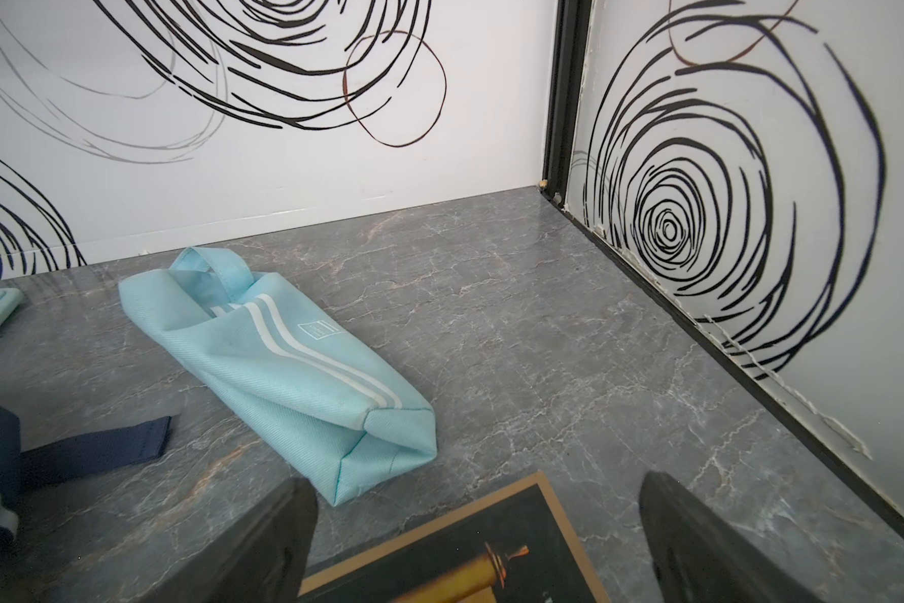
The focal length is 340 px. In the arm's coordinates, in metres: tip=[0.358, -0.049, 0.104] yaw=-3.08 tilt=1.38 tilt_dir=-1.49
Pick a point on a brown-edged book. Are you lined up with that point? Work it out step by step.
Brown-edged book: pixel (463, 553)
Going straight down, the gripper lands at: (484, 588)
Error right in the image ≈ -0.009 m
Error up in the image ≈ 0.013 m
Image right, in the arm's axes = (cos(yaw), sin(yaw)) = (cos(-3.08), sin(-3.08)) = (-0.998, -0.062)
Image up, in the arm's axes = (-sin(yaw), cos(yaw)) = (0.062, -0.998)
Move = error right × image right + error up × image up = -0.009 × (-0.998, -0.062) + 0.013 × (0.062, -0.998) = (0.010, -0.012) m
Target = tip + move = (0.358, -0.049) + (0.010, -0.012) = (0.368, -0.061) m
Length of the move = √(0.010² + (-0.012)²) = 0.016 m
Lined up (within 0.02 m)? 0.016 < 0.02, so yes
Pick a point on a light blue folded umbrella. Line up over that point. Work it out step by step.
Light blue folded umbrella: pixel (274, 357)
Going straight down, the gripper lands at: (484, 588)
Error right in the image ≈ -0.111 m
Error up in the image ≈ 0.085 m
Image right, in the arm's axes = (cos(yaw), sin(yaw)) = (cos(-3.08), sin(-3.08)) = (-0.998, -0.062)
Image up, in the arm's axes = (-sin(yaw), cos(yaw)) = (0.062, -0.998)
Move = error right × image right + error up × image up = -0.111 × (-0.998, -0.062) + 0.085 × (0.062, -0.998) = (0.116, -0.078) m
Target = tip + move = (0.358, -0.049) + (0.116, -0.078) = (0.474, -0.127) m
Length of the move = √(0.116² + (-0.078)²) = 0.140 m
Lined up to begin with (within 0.02 m)? 0.140 ≥ 0.02, so no
